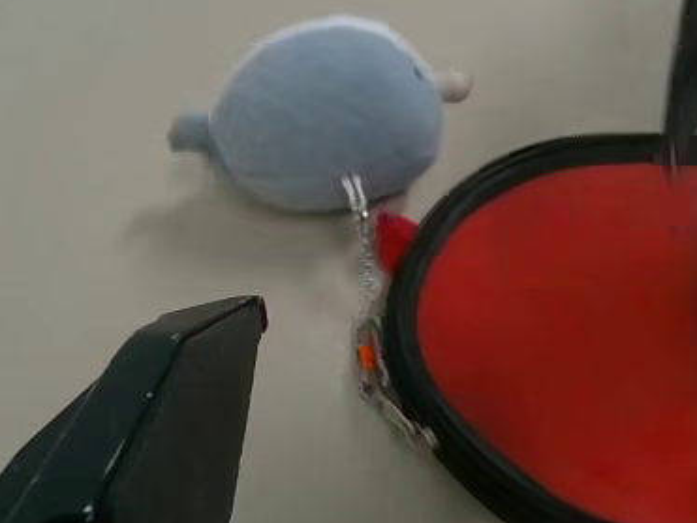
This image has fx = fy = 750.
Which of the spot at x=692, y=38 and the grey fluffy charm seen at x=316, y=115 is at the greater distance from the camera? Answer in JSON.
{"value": "grey fluffy charm seen at x=316, y=115"}
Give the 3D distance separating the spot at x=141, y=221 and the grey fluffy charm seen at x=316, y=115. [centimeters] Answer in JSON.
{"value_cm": 7.7}
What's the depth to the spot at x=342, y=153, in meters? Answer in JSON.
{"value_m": 0.248}
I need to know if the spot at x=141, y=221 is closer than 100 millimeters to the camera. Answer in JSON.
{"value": false}
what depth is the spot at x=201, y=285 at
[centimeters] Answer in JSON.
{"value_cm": 25.0}
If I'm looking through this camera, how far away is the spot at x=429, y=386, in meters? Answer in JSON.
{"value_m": 0.203}
